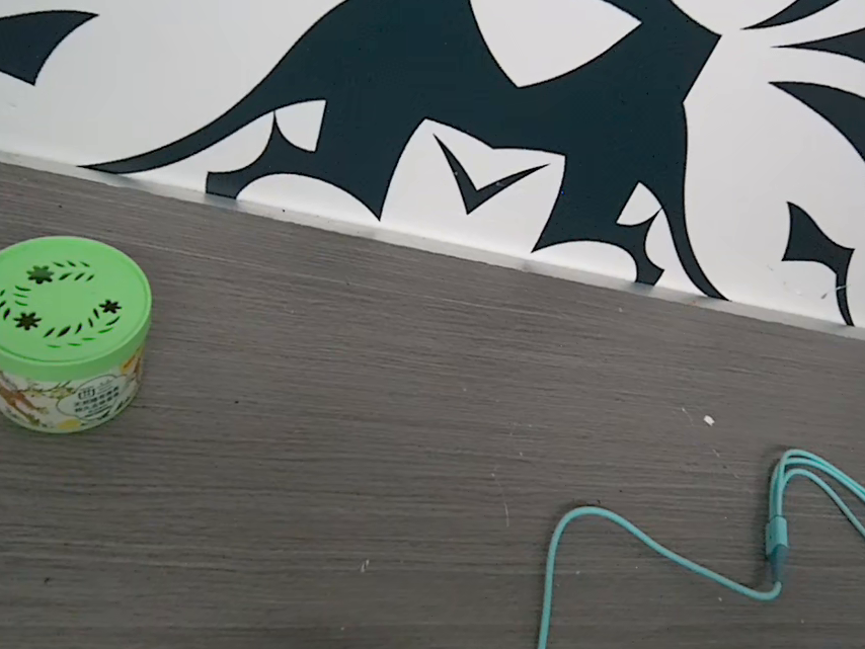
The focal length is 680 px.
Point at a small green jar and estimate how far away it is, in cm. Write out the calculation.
Pixel: (59, 296)
Edges: (58, 236), (58, 432)
Apparent span = 432 - 236 = 196 px
Actual span ~ 8.0 cm
Distance from the camera = focal length * actual span / apparent span = 680 * 8.0 / 196 = 27.8 cm
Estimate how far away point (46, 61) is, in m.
0.385
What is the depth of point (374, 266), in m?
0.448
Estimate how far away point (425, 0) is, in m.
0.396
